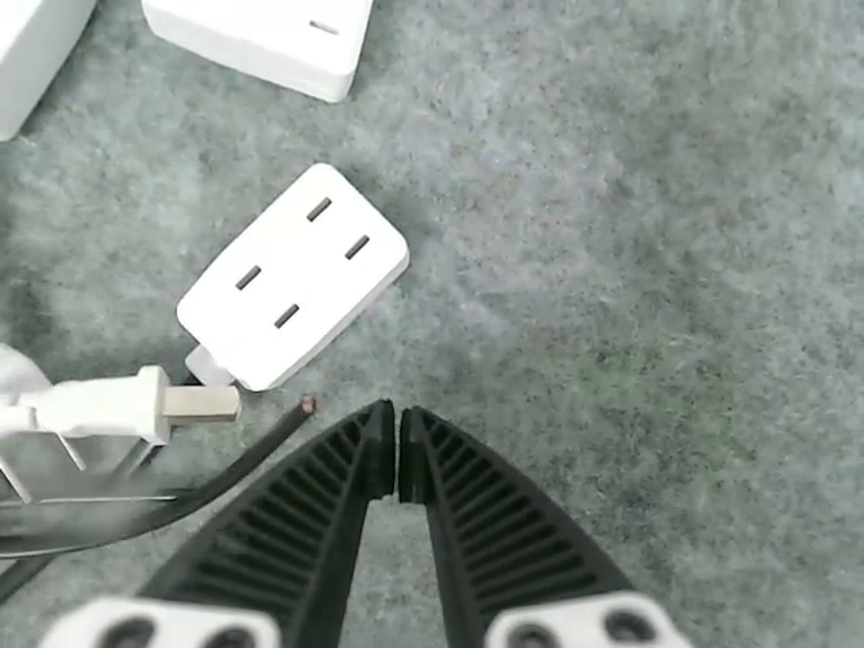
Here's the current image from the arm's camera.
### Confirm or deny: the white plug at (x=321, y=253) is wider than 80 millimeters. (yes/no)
no

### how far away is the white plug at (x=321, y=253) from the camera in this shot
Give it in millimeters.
approximately 140 millimeters

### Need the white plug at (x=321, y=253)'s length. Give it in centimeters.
approximately 6 centimeters

